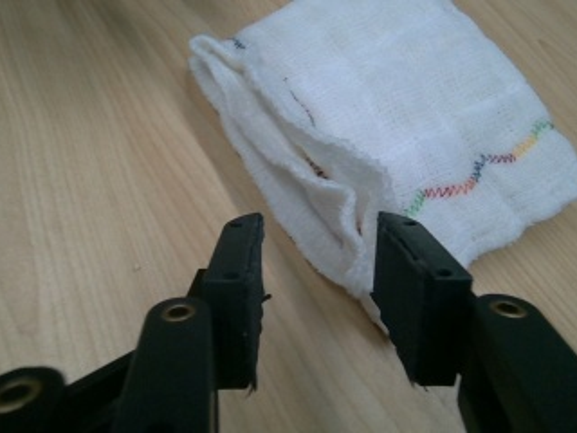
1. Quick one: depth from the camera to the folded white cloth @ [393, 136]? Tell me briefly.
160 mm or so.
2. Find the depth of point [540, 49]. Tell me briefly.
232 mm.
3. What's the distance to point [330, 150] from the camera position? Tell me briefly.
Roughly 139 mm from the viewpoint.
